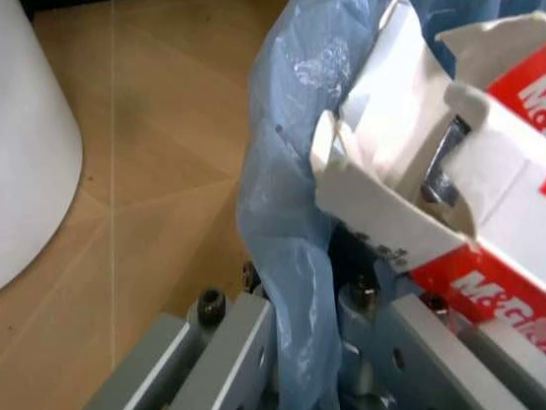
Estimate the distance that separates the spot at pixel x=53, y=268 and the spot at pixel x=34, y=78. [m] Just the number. 0.199
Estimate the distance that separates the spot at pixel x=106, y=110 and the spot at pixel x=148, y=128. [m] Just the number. 0.087
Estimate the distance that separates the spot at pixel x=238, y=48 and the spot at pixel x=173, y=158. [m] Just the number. 0.243
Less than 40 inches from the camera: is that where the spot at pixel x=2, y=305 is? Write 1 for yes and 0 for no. 1
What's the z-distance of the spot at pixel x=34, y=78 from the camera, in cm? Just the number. 40.9
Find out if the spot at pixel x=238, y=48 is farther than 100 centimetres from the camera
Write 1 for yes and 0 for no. 0
